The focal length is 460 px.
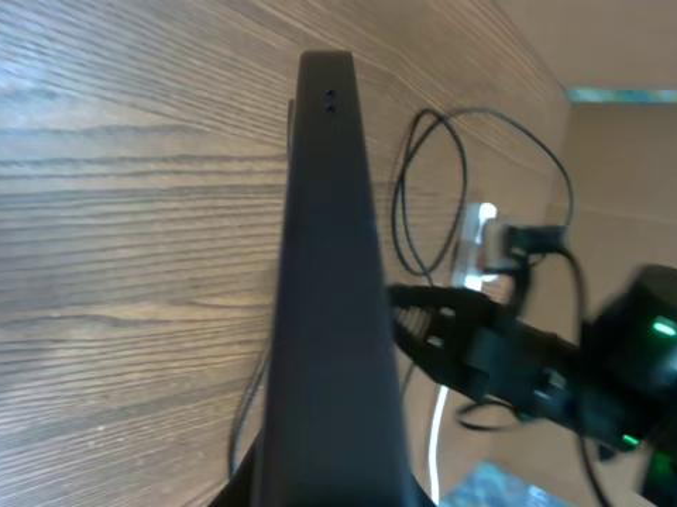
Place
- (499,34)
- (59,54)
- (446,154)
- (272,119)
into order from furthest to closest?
1. (499,34)
2. (446,154)
3. (272,119)
4. (59,54)

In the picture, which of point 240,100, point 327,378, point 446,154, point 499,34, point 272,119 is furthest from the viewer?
point 499,34

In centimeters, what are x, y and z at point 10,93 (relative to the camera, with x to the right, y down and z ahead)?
(-16.2, -7.9, 22.3)

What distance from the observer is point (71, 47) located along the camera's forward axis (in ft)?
0.79

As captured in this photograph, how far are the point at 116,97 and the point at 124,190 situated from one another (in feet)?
0.18

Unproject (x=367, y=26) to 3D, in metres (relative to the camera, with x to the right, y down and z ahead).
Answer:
(0.026, -0.208, 0.417)

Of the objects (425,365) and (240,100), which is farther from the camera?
(240,100)

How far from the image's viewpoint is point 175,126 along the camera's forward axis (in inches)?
11.59

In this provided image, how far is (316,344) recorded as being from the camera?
6.5 cm

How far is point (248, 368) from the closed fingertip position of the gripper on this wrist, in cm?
31.3

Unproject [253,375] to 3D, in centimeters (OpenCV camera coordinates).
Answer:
(-7.4, 10.6, 39.8)

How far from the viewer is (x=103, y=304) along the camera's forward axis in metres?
0.28

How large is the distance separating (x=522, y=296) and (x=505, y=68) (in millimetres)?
482

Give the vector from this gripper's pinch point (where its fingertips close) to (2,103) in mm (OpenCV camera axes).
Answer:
(-163, -108, 126)

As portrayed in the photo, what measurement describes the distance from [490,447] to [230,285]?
0.90m

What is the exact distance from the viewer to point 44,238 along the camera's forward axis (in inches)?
9.79

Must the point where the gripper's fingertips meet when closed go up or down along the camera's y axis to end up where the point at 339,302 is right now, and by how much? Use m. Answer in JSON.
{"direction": "up", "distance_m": 0.027}

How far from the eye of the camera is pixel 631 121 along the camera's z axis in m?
0.92

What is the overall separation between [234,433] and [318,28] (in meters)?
0.35

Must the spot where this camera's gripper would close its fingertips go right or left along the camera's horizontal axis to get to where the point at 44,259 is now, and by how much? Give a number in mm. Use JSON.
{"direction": "left", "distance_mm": 161}

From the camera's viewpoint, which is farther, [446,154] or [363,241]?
[446,154]

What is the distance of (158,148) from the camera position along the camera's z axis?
0.947 feet

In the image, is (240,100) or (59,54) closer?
(59,54)

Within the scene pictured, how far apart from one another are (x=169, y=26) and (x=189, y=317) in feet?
0.64

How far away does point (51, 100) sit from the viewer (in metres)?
0.24

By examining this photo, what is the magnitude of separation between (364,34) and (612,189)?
0.74m

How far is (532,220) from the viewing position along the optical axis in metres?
0.92
